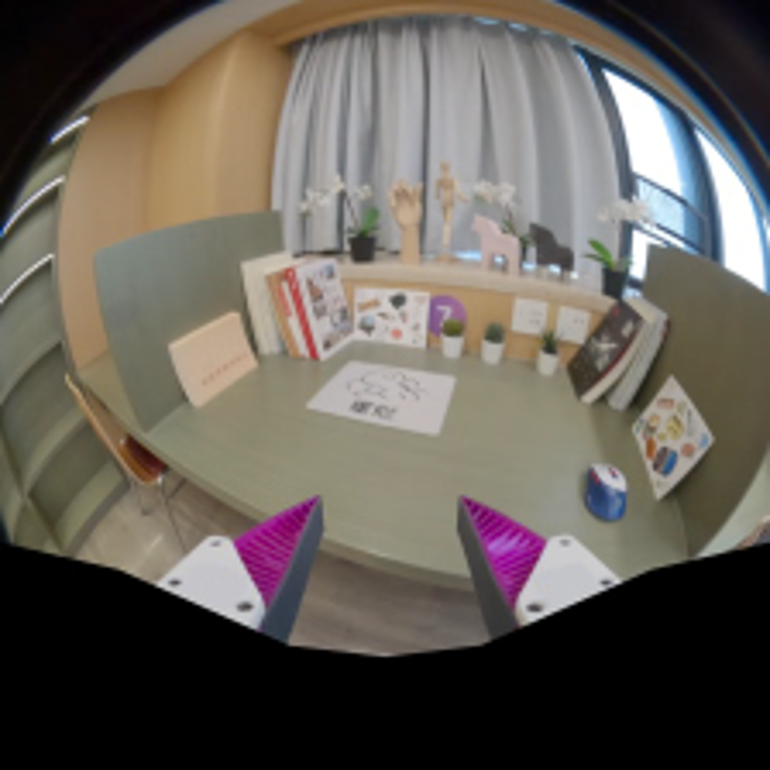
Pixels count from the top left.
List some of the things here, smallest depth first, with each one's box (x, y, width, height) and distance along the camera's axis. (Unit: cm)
- blue computer mouse: [584, 464, 42, 58]; 31.8 cm
- book: [567, 299, 79, 103]; 51.3 cm
- sticker-covered white board: [306, 361, 148, 76]; 60.9 cm
- book: [168, 313, 90, 93]; 61.6 cm
- small potted plant: [536, 330, 24, 45]; 65.0 cm
- white orchid plant: [474, 179, 59, 69]; 67.9 cm
- book: [285, 268, 35, 93]; 69.3 cm
- wooden hand model: [388, 179, 35, 86]; 69.7 cm
- pink horse figurine: [471, 217, 48, 55]; 69.9 cm
- small potted plant: [481, 323, 24, 41]; 71.0 cm
- white orchid plant: [299, 175, 79, 62]; 73.3 cm
- small potted plant: [440, 320, 24, 38]; 73.6 cm
- wooden mannequin figure: [437, 162, 31, 96]; 74.2 cm
- purple round sign: [430, 296, 38, 41]; 75.5 cm
- book: [289, 258, 65, 103]; 75.5 cm
- book: [241, 251, 51, 103]; 75.6 cm
- book: [354, 289, 76, 58]; 81.3 cm

